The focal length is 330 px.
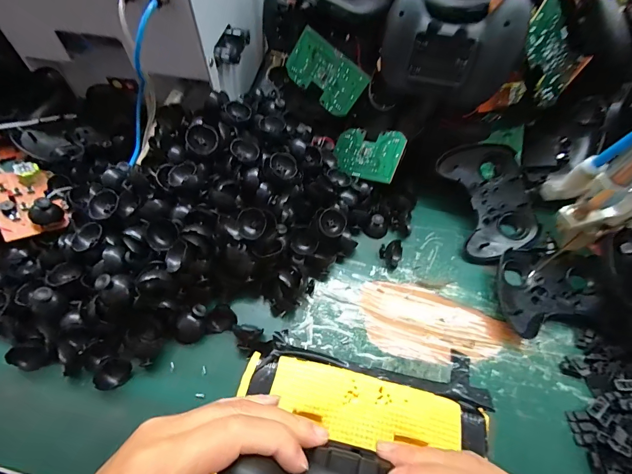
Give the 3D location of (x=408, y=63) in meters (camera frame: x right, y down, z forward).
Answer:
(0.088, -0.166, 0.315)

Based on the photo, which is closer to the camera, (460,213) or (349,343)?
(349,343)

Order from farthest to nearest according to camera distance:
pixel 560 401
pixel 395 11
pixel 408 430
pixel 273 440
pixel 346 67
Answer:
pixel 346 67 → pixel 395 11 → pixel 560 401 → pixel 408 430 → pixel 273 440

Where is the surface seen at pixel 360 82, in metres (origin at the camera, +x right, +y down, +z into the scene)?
(0.049, -0.170, 0.362)

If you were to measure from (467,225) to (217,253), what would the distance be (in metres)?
0.26

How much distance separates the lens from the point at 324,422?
25.0 cm

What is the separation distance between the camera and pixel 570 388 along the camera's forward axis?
0.28m

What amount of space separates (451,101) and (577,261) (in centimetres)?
20.8

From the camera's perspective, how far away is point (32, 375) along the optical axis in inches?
10.81

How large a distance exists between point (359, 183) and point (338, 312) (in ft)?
0.47

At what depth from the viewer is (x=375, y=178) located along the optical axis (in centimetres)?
35.1

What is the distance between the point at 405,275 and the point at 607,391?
18.8cm

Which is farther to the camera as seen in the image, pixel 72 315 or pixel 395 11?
pixel 395 11

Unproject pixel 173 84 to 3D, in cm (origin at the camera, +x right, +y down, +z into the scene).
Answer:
(-15.3, -16.4, 35.4)

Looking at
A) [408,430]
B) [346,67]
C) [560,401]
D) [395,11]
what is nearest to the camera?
[408,430]

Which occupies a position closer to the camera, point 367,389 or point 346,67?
point 367,389

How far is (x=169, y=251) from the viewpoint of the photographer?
278mm

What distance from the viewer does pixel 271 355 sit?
27.4 centimetres

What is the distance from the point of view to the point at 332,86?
37.5 centimetres

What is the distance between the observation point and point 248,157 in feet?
1.07

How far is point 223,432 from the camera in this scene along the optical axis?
0.481 feet

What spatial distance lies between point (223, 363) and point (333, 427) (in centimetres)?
11.4

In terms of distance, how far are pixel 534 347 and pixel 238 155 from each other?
0.33 m
